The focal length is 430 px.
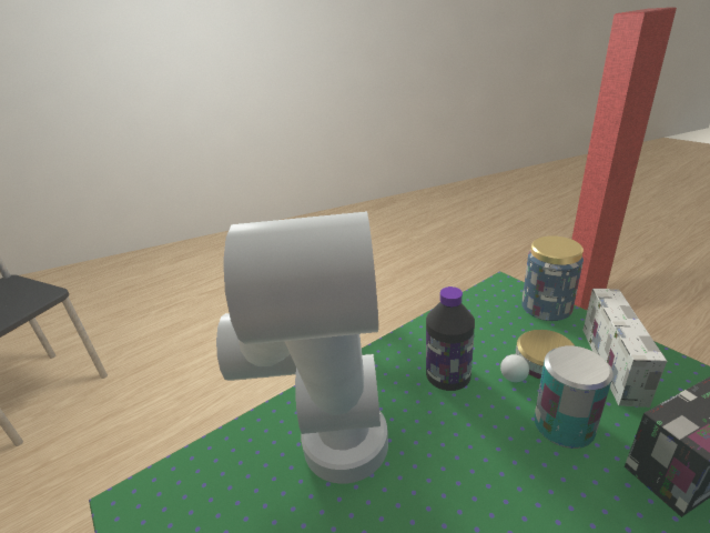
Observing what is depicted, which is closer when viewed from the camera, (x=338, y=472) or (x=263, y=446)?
(x=338, y=472)

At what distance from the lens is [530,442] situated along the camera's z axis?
0.558 m

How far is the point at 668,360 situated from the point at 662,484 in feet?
0.824

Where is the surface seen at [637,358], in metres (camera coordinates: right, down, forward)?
(0.360, 0.117, 0.554)

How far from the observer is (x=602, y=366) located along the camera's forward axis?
0.513 m

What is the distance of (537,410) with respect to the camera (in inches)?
22.22

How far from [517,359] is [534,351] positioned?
37mm

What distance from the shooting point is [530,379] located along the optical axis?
650 millimetres

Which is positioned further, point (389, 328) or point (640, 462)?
point (389, 328)

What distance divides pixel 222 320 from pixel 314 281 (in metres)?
0.313

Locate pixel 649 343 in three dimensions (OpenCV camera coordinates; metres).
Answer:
(0.390, 0.102, 0.575)

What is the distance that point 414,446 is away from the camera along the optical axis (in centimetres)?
56.7

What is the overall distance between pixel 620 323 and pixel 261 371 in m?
0.499

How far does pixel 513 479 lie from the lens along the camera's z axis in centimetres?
51.8

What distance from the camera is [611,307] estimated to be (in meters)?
0.647

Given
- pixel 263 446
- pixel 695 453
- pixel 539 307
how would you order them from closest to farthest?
pixel 695 453 → pixel 263 446 → pixel 539 307

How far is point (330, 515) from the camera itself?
1.635 feet
